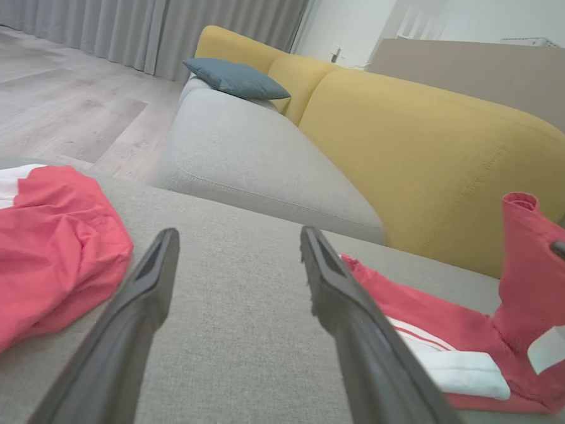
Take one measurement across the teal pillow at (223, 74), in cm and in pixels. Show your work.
Actual size ≈ 64.6 cm
Edge pixels: (183, 62), (290, 96)
Size in the image = √((290 − 183)² + (96 − 62)²) = 112 px
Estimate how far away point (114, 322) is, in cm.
6.8
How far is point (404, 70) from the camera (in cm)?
144.0
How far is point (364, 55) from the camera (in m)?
1.81
